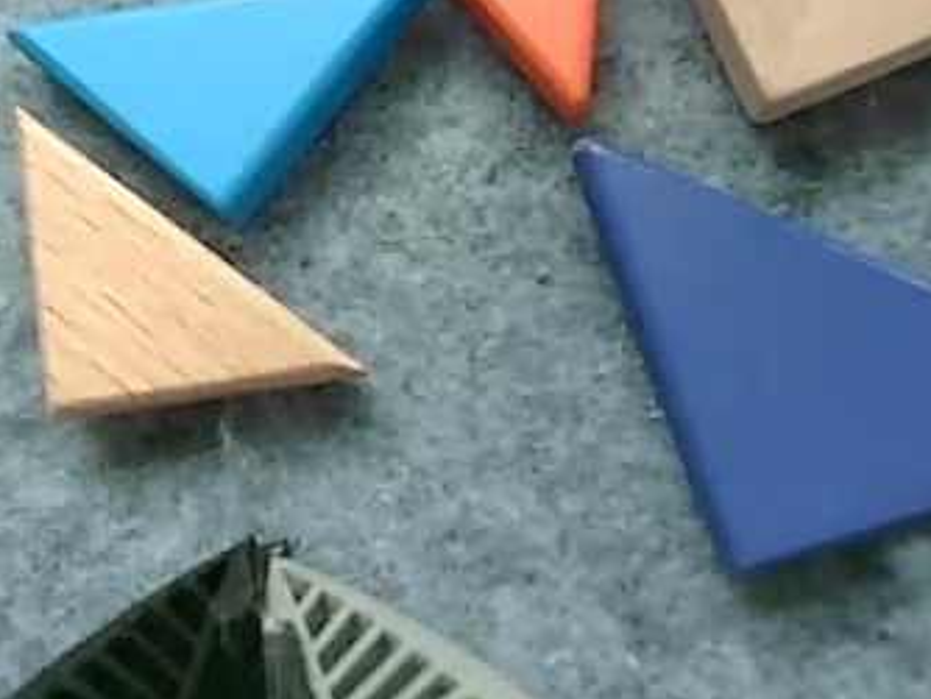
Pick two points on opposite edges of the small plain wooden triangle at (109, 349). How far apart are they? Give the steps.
Physical span ≈ 2.4 cm
Edge pixels: (62, 414), (194, 237)
Span in pixels = √((194 − 62)² + (414 − 237)²) = 221 px
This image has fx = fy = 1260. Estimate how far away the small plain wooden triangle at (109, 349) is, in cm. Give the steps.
Depth = focal length × physical span / span in pixels = 1260 × 2.4 / 221 = 13.7 cm
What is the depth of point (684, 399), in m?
0.12
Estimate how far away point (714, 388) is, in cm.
12.4
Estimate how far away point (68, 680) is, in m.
0.10
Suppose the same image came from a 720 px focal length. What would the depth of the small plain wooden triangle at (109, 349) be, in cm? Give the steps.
Depth = focal length × physical span / span in pixels = 720 × 2.4 / 221 = 7.8 cm
